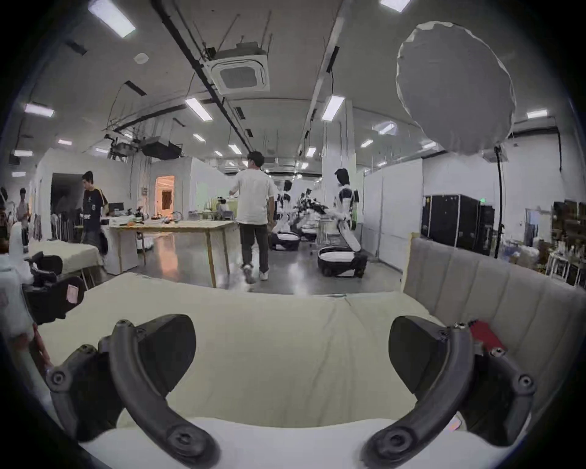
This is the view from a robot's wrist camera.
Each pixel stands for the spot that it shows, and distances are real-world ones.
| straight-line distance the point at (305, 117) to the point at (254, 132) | 296 centimeters. |
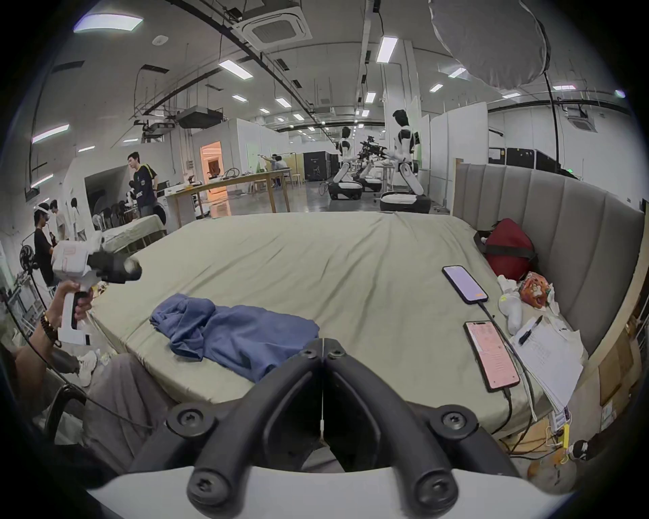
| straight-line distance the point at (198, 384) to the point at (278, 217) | 105 centimeters. |
